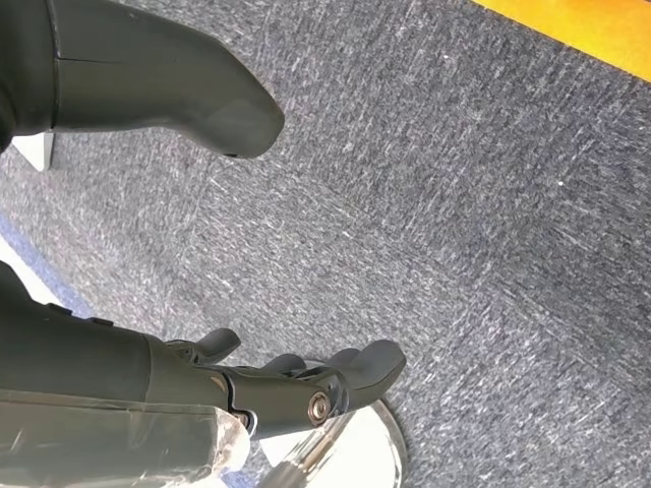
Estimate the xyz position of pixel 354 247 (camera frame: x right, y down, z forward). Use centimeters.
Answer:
(4.2, 0.6, 68.1)

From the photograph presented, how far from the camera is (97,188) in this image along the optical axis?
3.114 ft

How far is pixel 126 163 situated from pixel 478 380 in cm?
76.7

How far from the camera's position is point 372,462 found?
0.76 meters

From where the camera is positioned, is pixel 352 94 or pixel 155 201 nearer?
pixel 352 94

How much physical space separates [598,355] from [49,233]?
1218 millimetres

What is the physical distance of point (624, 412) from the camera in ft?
1.87

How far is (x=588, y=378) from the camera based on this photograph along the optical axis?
0.58 meters

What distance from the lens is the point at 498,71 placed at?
526mm

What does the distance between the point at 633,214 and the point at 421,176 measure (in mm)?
234

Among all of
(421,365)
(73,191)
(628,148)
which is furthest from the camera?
(73,191)

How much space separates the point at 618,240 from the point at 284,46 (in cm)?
49.8

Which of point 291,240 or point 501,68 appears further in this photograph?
point 291,240

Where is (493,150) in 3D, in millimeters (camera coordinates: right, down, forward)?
(202, -113, 553)

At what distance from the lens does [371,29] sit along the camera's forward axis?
57.9cm

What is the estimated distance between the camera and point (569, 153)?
51.7 cm

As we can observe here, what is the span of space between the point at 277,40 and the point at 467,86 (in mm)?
284

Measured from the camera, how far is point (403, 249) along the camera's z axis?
0.65 metres

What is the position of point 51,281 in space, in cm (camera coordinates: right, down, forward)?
(-78.2, 10.6, 117.3)

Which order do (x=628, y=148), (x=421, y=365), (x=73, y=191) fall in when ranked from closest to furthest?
(x=628, y=148) → (x=421, y=365) → (x=73, y=191)

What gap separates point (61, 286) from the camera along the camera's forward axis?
1155 mm

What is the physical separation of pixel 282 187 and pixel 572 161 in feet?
1.31

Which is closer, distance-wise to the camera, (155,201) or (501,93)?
(501,93)
